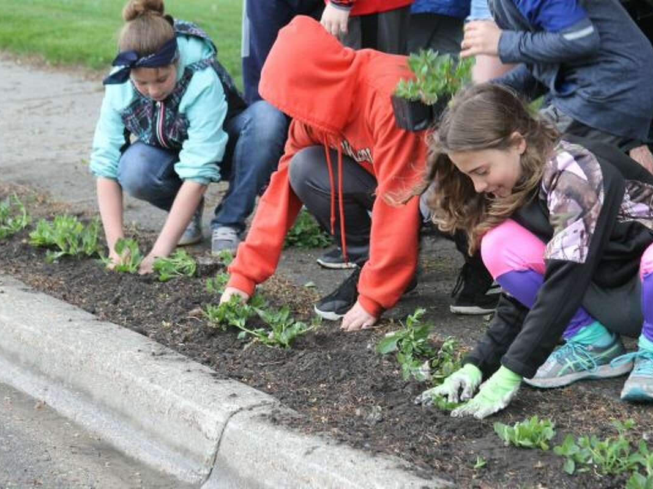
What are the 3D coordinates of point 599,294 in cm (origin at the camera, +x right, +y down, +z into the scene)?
(81, 15, 601)

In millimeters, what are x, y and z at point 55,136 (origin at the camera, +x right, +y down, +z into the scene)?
(-1692, -678, 12565)

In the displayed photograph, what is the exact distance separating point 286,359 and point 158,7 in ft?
7.82

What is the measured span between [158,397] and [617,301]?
1.39m

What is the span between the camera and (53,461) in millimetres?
5874

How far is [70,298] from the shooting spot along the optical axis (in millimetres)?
7565

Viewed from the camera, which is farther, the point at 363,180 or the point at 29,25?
the point at 29,25

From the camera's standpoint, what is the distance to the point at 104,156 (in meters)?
8.60

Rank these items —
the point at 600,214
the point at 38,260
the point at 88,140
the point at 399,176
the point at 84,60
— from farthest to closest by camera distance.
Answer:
the point at 84,60 → the point at 88,140 → the point at 38,260 → the point at 399,176 → the point at 600,214

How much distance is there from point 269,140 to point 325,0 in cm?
66

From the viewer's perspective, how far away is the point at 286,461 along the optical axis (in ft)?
17.2

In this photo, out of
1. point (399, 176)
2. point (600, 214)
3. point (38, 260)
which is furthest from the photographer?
point (38, 260)

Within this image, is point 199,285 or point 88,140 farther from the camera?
point 88,140

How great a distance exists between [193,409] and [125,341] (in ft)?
2.90

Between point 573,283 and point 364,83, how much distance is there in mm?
1542

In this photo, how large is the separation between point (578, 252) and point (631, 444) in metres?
0.59

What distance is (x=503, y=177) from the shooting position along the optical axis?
5689mm

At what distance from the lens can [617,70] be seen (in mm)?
6714

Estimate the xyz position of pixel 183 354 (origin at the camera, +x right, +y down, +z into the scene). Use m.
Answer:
(-0.47, 0.36, 6.58)

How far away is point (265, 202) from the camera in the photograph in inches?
290

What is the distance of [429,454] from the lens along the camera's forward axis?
5171 millimetres

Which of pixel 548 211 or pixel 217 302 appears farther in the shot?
pixel 217 302

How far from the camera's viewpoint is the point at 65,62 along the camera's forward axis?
52.9ft
